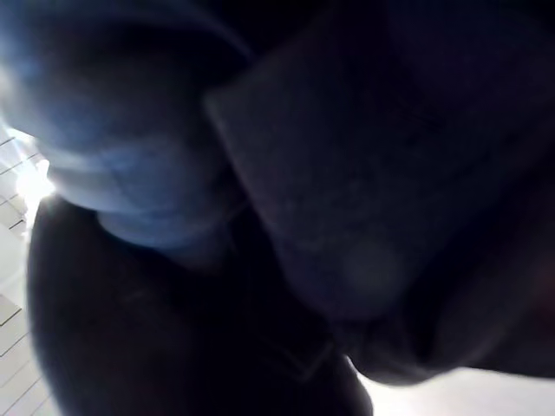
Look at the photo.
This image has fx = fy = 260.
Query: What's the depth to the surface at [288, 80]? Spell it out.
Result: fifty millimetres
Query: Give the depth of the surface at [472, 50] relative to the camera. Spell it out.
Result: fifty-five millimetres
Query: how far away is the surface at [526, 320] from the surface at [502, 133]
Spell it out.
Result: forty-six millimetres
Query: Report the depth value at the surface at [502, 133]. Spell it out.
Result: sixty-two millimetres
